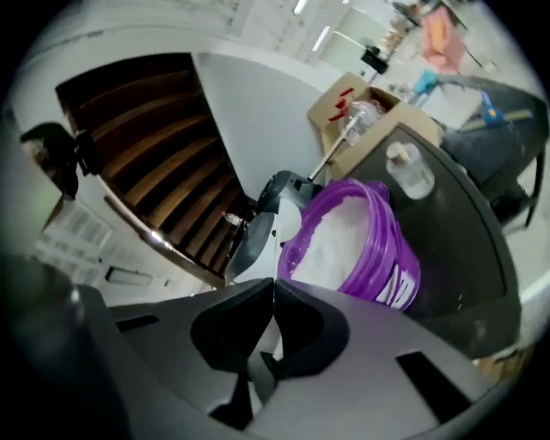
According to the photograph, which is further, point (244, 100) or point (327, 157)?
point (244, 100)

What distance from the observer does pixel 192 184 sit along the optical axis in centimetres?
116.8

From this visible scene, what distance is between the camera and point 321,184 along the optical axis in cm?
144.5

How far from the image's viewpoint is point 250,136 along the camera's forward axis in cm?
130.1

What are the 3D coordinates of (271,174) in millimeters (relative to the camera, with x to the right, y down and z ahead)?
(-44, -539, 1631)

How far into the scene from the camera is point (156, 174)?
82.7cm

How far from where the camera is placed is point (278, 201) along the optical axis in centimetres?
117.8

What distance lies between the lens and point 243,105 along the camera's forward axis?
1054 mm

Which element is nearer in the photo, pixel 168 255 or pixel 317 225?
pixel 317 225

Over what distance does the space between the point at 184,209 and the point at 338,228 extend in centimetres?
147.3

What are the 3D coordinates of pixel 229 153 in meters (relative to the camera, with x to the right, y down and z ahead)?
(-0.577, -0.792, 1.509)

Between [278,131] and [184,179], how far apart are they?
108.9cm

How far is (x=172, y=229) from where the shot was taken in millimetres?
1085

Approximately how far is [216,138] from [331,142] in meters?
1.24

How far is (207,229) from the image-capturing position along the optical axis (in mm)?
1463

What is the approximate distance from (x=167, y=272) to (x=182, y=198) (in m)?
3.34

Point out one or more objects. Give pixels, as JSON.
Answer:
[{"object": "tub", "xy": [352, 241]}]

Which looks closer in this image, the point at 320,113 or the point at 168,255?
the point at 320,113
